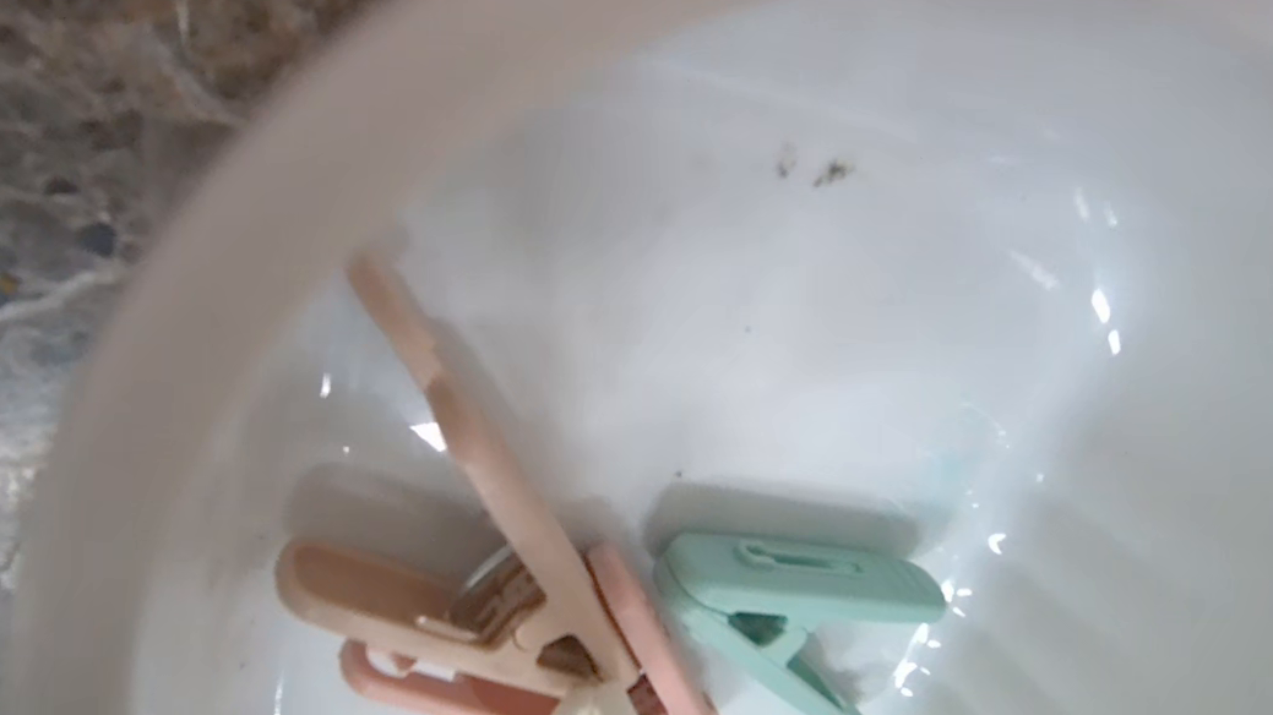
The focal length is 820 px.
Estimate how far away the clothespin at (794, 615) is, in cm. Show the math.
Real size ~ 2.6 cm
Edge pixels: (753, 676), (842, 547)
Apparent size = sqrt((842 - 753)**2 + (676 - 547)**2) = 157 px
Depth = focal length * real size / apparent size = 820 * 2.6 / 157 = 13.6 cm
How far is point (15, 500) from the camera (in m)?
0.10
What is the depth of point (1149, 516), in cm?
14.1
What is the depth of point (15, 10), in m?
0.08
